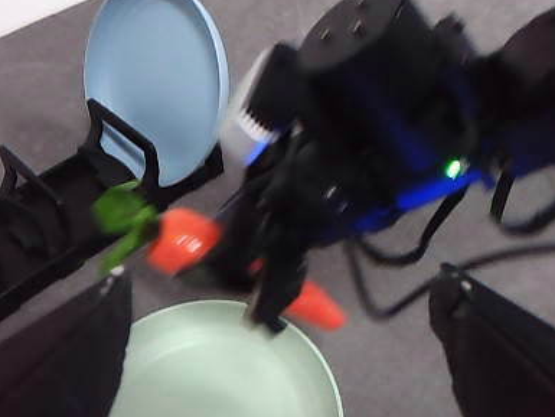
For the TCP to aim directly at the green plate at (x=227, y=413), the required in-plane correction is 0.043 m left and 0.279 m down.
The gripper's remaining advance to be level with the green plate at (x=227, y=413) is 0.275 m.
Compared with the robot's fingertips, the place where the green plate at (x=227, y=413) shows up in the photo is lower.
